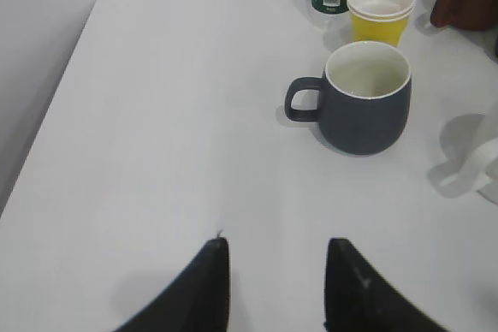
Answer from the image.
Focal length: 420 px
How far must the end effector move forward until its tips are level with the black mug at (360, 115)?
0.264 meters

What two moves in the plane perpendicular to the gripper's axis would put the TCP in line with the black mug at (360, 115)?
0.079 meters right and 0.023 meters down

